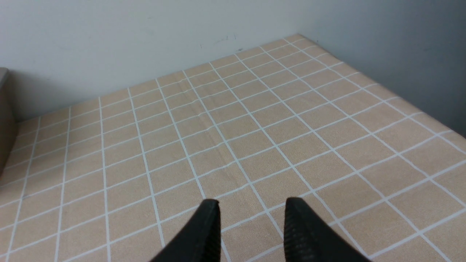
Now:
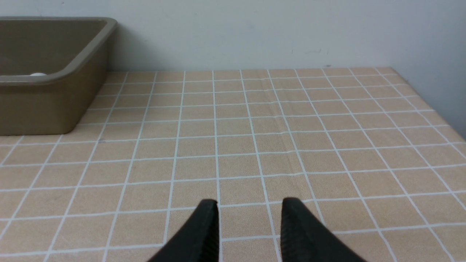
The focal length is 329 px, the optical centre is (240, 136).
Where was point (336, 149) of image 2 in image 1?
[262, 128]
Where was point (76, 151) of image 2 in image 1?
[1, 217]
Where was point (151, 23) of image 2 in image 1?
[46, 60]
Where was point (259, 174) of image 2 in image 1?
[193, 177]
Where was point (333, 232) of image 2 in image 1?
[272, 208]
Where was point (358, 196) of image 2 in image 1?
[289, 166]
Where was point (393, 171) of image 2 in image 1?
[316, 132]
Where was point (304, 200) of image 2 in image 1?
[241, 187]
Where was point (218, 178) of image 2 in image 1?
[153, 194]
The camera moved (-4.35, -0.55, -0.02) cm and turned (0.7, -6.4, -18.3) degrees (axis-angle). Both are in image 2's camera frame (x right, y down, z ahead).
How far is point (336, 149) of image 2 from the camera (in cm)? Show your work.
Same point in image 1: (262, 128)
Lens distortion: small
Without the rotation = (262, 128) rotated by (-0.7, 6.4, 18.3) degrees = (300, 145)
Disparity in x = 300 − 336 = -36 px
Pixels from centre = 300 − 240 = 60 px
Depth = (focal length × move right − pixels from centre × move ahead) / disparity = (329 × (-4.35) − 60 × (-0.02)) / (-36) = (-1431.15 − (-1.2)) / (-36) = -1429.95 / (-36) = 39.7 cm
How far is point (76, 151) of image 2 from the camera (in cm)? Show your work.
Same point in image 1: (1, 217)
Lens distortion: small
Without the rotation = (1, 217) rotated by (-0.7, 6.4, 18.3) degrees = (40, 147)
Disparity in x = 40 − 76 = -36 px
Pixels from centre = 40 − 240 = -200 px
Depth = (focal length × move right − pixels from centre × move ahead) / disparity = (329 × (-4.35) − (-200) × (-0.02)) / (-36) = (-1431.15 − 4) / (-36) = -1435.15 / (-36) = 39.9 cm
